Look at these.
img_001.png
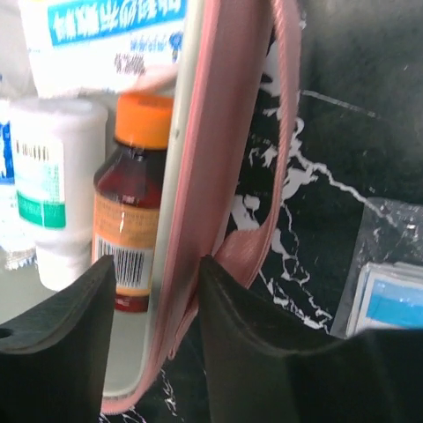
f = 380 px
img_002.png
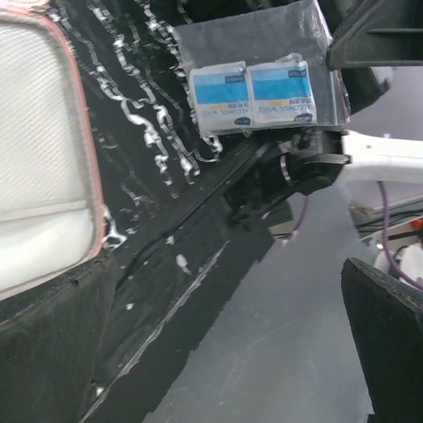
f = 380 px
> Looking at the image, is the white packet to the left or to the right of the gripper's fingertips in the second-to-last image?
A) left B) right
A
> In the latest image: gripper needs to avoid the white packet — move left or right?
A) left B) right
A
